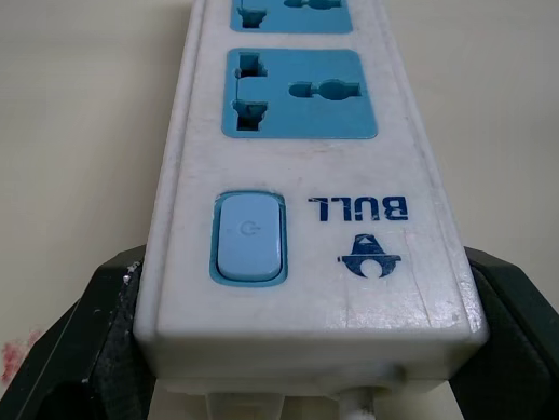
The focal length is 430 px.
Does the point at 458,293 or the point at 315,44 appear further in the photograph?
the point at 315,44

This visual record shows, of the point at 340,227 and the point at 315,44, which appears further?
the point at 315,44

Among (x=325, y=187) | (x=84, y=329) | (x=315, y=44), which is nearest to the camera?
(x=84, y=329)

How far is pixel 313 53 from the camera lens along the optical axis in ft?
0.366

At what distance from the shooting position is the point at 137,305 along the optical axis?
6.9 cm

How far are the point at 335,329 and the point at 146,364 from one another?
0.033m

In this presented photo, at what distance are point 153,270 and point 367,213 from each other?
0.040 m

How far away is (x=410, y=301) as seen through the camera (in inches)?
2.77

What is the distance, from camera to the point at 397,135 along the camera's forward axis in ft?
0.305

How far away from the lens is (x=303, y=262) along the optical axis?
74mm

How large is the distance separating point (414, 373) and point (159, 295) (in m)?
0.046

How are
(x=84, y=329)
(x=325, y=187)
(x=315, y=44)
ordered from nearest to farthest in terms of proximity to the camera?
(x=84, y=329), (x=325, y=187), (x=315, y=44)

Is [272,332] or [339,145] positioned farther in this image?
[339,145]

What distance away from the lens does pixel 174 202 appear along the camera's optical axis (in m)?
0.081

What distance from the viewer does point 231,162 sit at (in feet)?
0.288

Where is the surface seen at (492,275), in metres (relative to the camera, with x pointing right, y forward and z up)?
(0.036, 0.073, -0.011)

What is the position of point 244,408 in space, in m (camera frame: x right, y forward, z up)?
(-0.007, 0.080, -0.038)

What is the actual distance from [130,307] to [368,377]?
0.042m

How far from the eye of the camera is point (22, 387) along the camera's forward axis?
0.182ft

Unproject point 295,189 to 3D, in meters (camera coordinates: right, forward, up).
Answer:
(0.003, 0.083, 0.004)

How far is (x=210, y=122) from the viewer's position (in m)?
0.095
